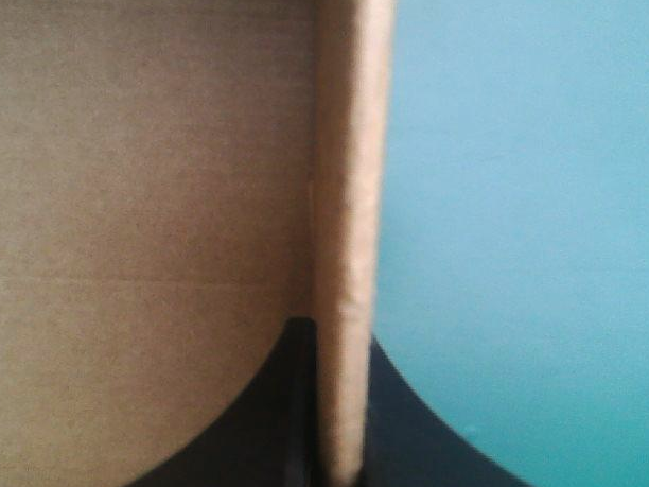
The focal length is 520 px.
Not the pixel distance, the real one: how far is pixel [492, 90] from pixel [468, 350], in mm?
Around 96 mm.
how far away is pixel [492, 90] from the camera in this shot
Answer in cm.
Around 18.2 cm.
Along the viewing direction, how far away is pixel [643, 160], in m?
Around 0.194 m.
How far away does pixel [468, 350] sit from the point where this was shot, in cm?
Around 20.2 cm.
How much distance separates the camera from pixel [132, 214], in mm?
Around 158 mm.
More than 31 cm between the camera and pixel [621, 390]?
No.
